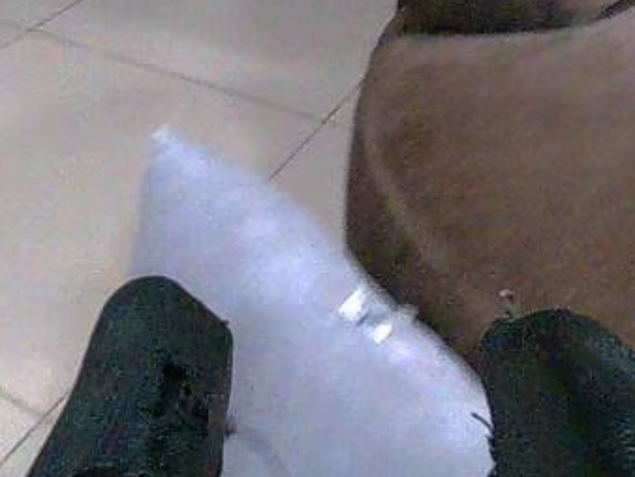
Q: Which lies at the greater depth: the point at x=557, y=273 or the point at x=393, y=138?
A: The point at x=393, y=138.
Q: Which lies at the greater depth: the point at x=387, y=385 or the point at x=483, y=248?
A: The point at x=483, y=248.
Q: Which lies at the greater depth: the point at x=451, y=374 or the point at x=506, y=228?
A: The point at x=506, y=228.
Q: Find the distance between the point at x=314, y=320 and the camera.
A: 0.323 meters.
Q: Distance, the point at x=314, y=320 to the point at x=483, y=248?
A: 0.095 meters.
